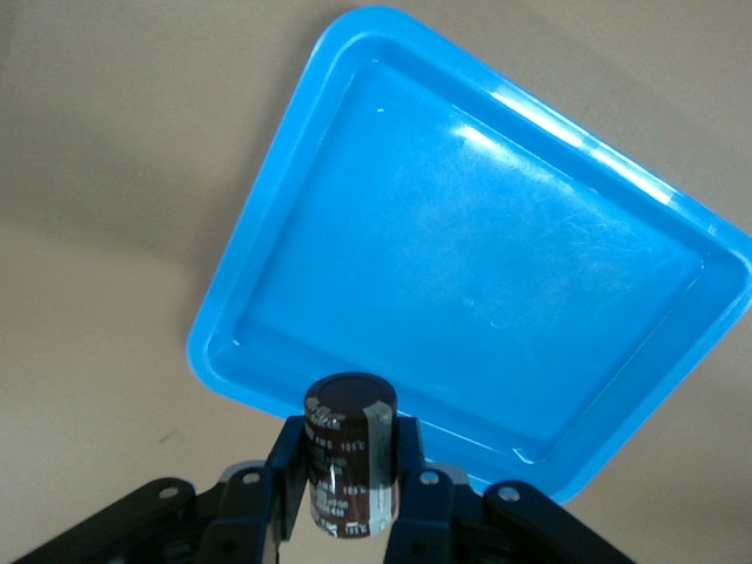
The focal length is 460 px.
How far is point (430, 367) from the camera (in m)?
0.35
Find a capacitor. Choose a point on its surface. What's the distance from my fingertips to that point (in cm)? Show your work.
Where the fingertips would meet: pixel (351, 459), depth: about 16.4 cm
Capacitor: pixel (349, 458), depth: about 13.7 cm
Forward = object depth - fingertip depth = 13.7 - 16.4 = -2.7 cm
Right of the fingertips: about 0.1 cm
Down from the fingertips: about -1.0 cm
Total distance = sqrt(forward^2 + right^2 + down^2) = sqrt((-2.7)^2 + 0.1^2 + (-1.0)^2) = 2.9 cm
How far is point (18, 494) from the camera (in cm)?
37.8
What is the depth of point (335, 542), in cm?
42.1
